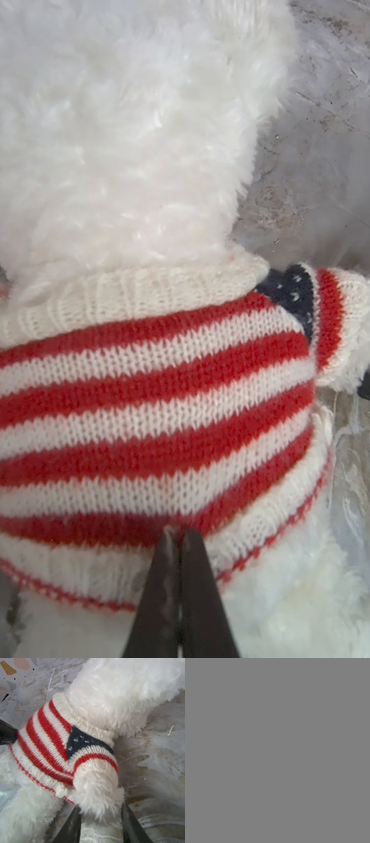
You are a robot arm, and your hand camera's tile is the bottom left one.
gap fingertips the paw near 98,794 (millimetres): 26
